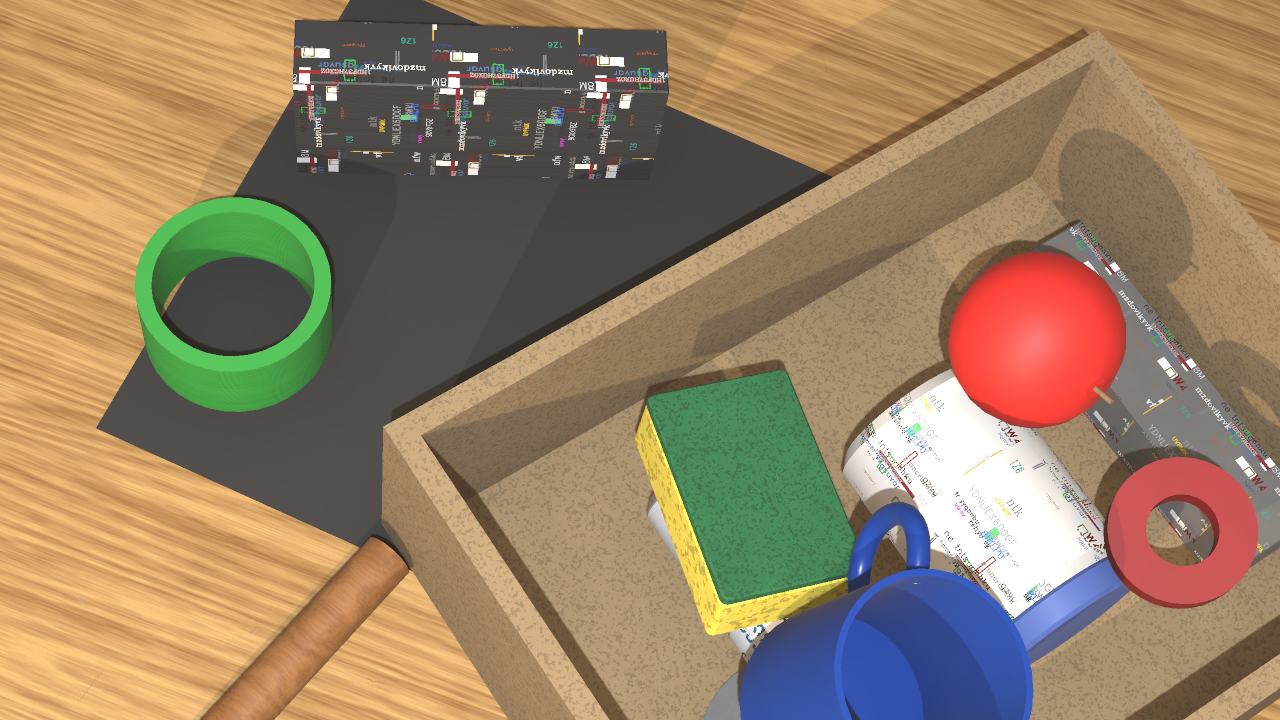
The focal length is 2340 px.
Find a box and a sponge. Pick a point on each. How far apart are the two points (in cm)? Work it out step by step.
Box: pixel (478, 100), depth: about 112.4 cm
Sponge: pixel (746, 499), depth: about 102.7 cm
Difference across the image: about 22.4 cm
Depth difference = 112.4 - 102.7 = 9.7 cm
Distance = sqrt(difference across the image^2 + depth difference^2) = sqrt(22.4^2 + 9.7^2) = 24.4 cm
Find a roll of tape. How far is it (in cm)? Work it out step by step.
Position in the image: (227, 239)
Edge pixels: (222, 198), (248, 410)
Span in pixels = sqrt((248 - 222)^2 + (410 - 198)^2) = 214 px
True span: about 10.2 cm
Distance from the camera = focal length * true span / span in pixels = 2340 * 10.2 / 214 = 111.5 cm
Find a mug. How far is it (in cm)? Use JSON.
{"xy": [893, 645], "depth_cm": 103.0}
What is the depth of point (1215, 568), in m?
1.030
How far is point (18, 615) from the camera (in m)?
1.075
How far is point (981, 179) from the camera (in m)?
1.176
